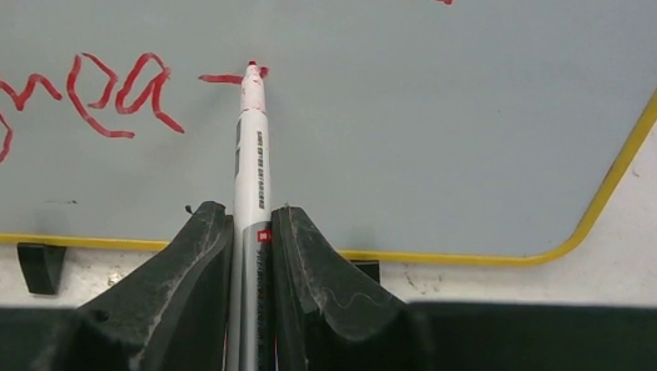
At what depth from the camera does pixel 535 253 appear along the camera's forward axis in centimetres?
27.9

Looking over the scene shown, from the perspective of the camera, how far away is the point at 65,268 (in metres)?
0.27

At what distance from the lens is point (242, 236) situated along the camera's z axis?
0.13 m

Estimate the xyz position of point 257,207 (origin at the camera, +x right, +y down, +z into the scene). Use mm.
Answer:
(-19, 6, 144)

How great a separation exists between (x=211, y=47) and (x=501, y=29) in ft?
0.34

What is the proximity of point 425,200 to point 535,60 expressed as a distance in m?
0.08

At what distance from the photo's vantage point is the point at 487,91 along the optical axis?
0.699 feet

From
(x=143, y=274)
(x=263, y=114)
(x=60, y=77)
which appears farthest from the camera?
(x=60, y=77)

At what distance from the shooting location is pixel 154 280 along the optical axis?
0.284ft

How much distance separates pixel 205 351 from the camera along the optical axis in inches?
3.06

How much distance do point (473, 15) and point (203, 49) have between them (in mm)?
96

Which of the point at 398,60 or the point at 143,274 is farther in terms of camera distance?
the point at 398,60

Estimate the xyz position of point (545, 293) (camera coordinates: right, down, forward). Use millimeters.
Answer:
(111, 55, 299)

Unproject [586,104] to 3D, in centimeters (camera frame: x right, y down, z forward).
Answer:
(9.8, -3.2, 21.9)

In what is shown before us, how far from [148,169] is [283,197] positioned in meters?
0.06

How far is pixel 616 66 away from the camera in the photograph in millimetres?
208

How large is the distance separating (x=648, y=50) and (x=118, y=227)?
0.761 ft

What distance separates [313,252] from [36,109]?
0.530 ft

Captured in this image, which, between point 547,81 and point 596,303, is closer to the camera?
point 547,81

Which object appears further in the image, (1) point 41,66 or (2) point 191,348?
(1) point 41,66

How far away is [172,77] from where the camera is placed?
202 mm

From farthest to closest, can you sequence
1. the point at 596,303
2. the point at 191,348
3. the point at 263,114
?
1. the point at 596,303
2. the point at 263,114
3. the point at 191,348

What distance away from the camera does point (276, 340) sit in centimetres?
11.0
